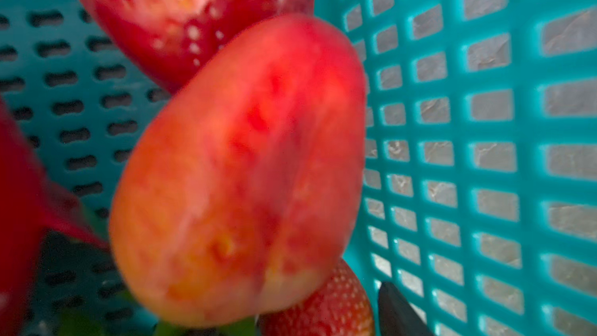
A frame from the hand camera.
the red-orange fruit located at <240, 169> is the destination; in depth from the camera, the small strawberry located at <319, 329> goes closer
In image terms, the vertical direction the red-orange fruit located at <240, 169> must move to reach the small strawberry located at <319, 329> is down.
